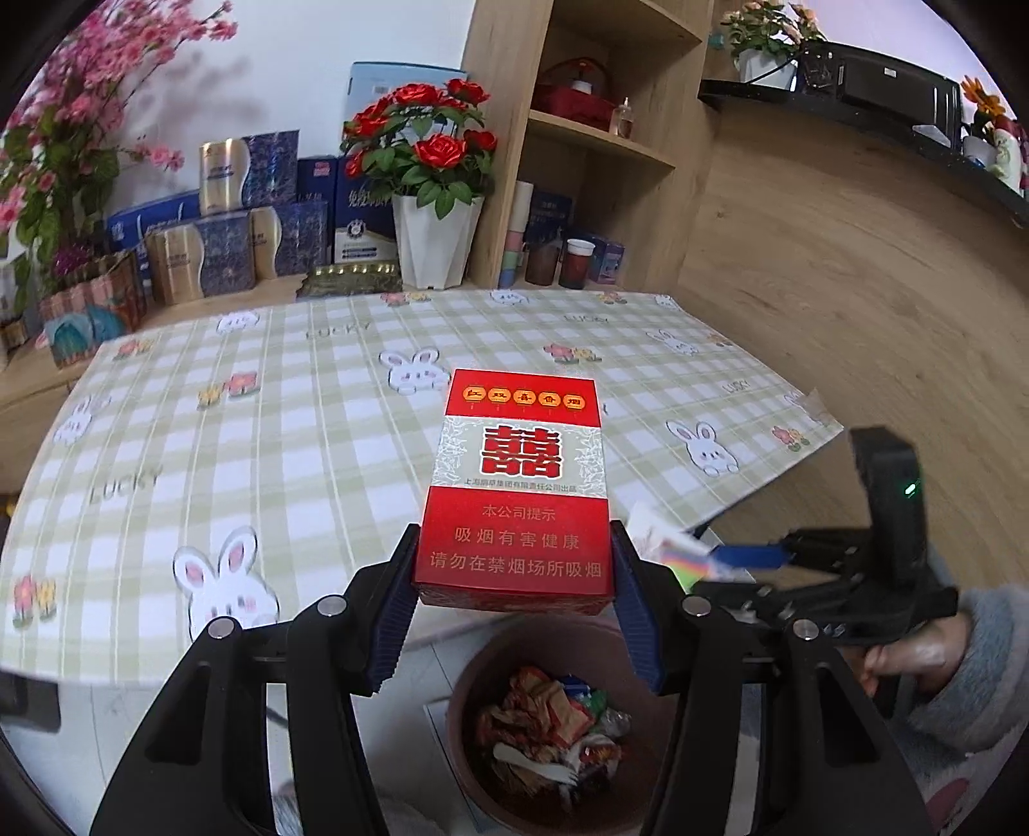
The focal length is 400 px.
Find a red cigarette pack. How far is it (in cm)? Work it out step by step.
Position in the image: (515, 496)
Edge pixels: (429, 485), (607, 499)
Size in the image = √((607 - 429)² + (499 - 485)²) = 179 px
True size ≈ 5.5 cm
Distance = focal length · true size / size in the image = 400 · 5.5 / 179 = 12.3 cm
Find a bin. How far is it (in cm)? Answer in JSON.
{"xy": [464, 721], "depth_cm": 30.1}
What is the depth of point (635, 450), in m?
0.39
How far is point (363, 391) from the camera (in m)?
0.39
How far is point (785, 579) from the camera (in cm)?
75.5
